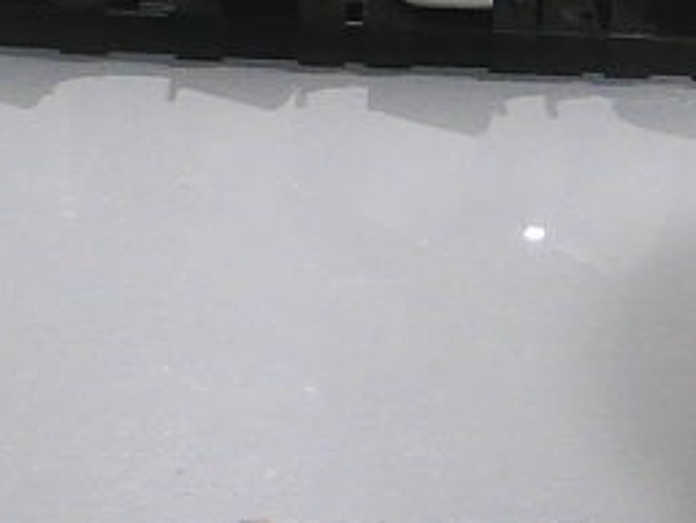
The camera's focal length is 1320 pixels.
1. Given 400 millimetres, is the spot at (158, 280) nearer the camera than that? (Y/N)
N.
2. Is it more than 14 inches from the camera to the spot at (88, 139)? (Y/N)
Y.
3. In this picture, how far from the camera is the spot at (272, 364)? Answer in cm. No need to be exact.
The camera is 50 centimetres from the spot at (272, 364).
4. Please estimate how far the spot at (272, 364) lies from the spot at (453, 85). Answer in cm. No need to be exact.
roughly 22 centimetres
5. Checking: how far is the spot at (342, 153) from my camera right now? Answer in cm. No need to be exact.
Somewhere near 61 centimetres.
